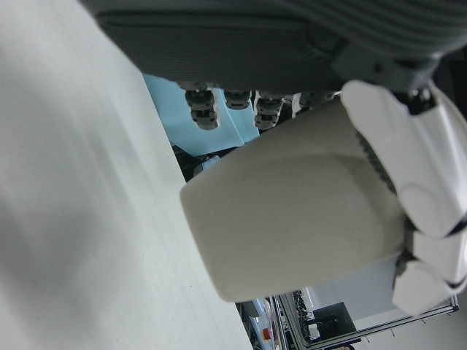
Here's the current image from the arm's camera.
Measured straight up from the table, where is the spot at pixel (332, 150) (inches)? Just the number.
5.4
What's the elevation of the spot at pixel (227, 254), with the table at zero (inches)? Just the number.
3.6
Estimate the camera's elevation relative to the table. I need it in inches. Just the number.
4.7
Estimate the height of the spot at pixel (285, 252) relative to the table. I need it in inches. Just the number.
4.4
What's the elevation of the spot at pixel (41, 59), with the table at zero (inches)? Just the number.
0.0
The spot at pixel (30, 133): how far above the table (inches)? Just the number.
0.0
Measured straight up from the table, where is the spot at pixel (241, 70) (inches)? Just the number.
4.7
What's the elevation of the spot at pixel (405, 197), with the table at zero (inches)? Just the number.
5.8
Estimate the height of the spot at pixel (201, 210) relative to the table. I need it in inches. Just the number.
3.5
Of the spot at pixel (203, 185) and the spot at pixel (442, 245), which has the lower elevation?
spot at pixel (203, 185)
